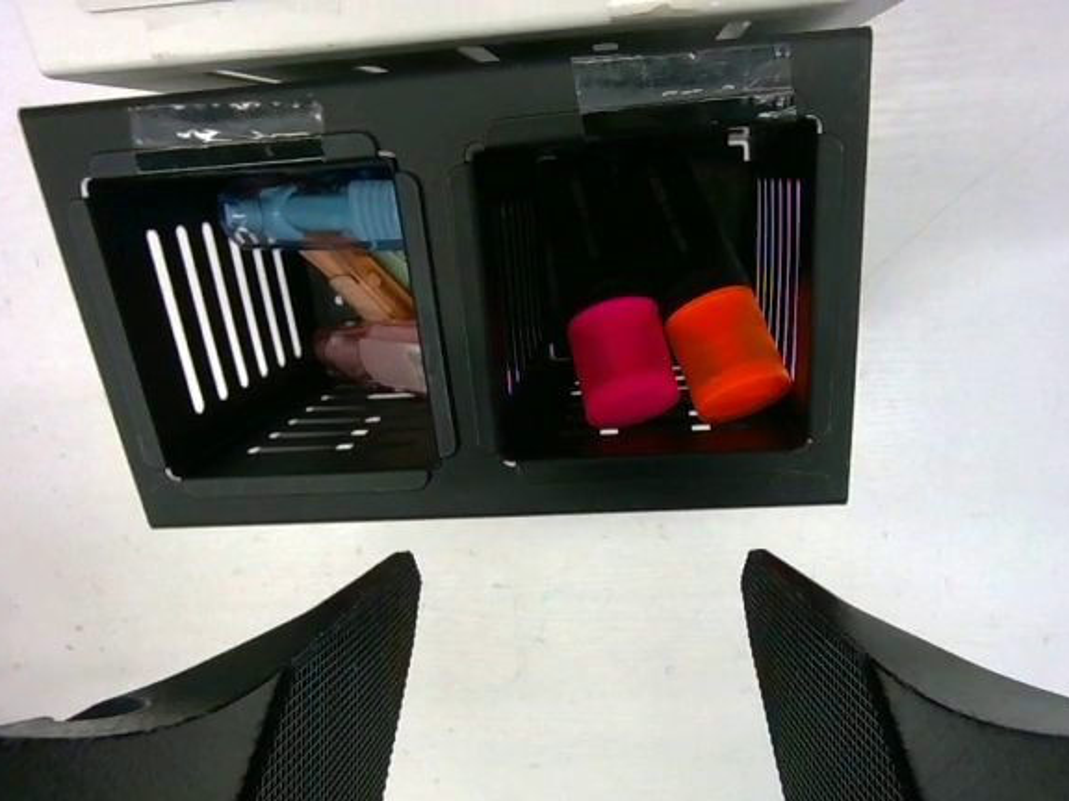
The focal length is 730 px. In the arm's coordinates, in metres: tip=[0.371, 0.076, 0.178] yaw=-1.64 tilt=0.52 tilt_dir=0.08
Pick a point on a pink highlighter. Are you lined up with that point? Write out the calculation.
Pink highlighter: pixel (620, 356)
Spot straight below the gripper: (595, 474)
Gap right in the picture ≈ 0.005 m
Gap up in the picture ≈ 0.025 m
Picture right, in the arm's axes = (cos(yaw), sin(yaw)) = (cos(-1.64), sin(-1.64)) = (-0.069, -0.998)
Picture up, in the arm's axes = (-sin(yaw), cos(yaw)) = (0.998, -0.069)
Move = gap right × picture right + gap up × picture up = 0.005 × (-0.069, -0.998) + 0.025 × (0.998, -0.069) = (0.025, -0.007) m
Goal = tip + move = (0.371, 0.076) + (0.025, -0.007) = (0.396, 0.069) m
Length of the move = √(0.025² + (-0.007)²) = 0.026 m
Lined up (within 0.02 m)? 0.026 ≥ 0.02, so no
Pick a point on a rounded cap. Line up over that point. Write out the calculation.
Rounded cap: pixel (735, 375)
Spot straight below the gripper: (595, 474)
Gap right in the picture ≈ 0.036 m
Gap up in the picture ≈ 0.022 m
Picture right, in the arm's axes = (cos(yaw), sin(yaw)) = (cos(-1.64), sin(-1.64)) = (-0.069, -0.998)
Picture up, in the arm's axes = (-sin(yaw), cos(yaw)) = (0.998, -0.069)
Move = gap right × picture right + gap up × picture up = 0.036 × (-0.069, -0.998) + 0.022 × (0.998, -0.069) = (0.019, -0.037) m
Goal = tip + move = (0.371, 0.076) + (0.019, -0.037) = (0.390, 0.039) m
Length of the move = √(0.019² + (-0.037)²) = 0.042 m
Lined up before moving (within 0.02 m)? 0.042 ≥ 0.02, so no
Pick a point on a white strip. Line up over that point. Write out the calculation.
White strip: pixel (151, 236)
Spot straight below the gripper: (595, 474)
Gap right in the picture ≈ -0.117 m
Gap up in the picture ≈ 0.057 m
Picture right, in the arm's axes = (cos(yaw), sin(yaw)) = (cos(-1.64), sin(-1.64)) = (-0.069, -0.998)
Picture up, in the arm's axes = (-sin(yaw), cos(yaw)) = (0.998, -0.069)
Move = gap right × picture right + gap up × picture up = -0.117 × (-0.069, -0.998) + 0.057 × (0.998, -0.069) = (0.065, 0.113) m
Goal = tip + move = (0.371, 0.076) + (0.065, 0.113) = (0.436, 0.189) m
Length of the move = √(0.065² + 0.113²) = 0.130 m
Lined up before moving (within 0.02 m)? 0.130 ≥ 0.02, so no
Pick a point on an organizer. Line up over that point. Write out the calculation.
Organizer: pixel (236, 427)
Spot straight below the gripper: (595, 474)
Gap right in the picture ≈ -0.113 m
Gap up in the picture ≈ -0.002 m
Picture right, in the arm's axes = (cos(yaw), sin(yaw)) = (cos(-1.64), sin(-1.64)) = (-0.069, -0.998)
Picture up, in the arm's axes = (-sin(yaw), cos(yaw)) = (0.998, -0.069)
Move = gap right × picture right + gap up × picture up = -0.113 × (-0.069, -0.998) + (-0.002) × (0.998, -0.069) = (0.006, 0.113) m
Goal = tip + move = (0.371, 0.076) + (0.006, 0.113) = (0.377, 0.189) m
Length of the move = √(0.006² + 0.113²) = 0.113 m
Lined up before moving (within 0.02 m)? 0.113 ≥ 0.02, so no
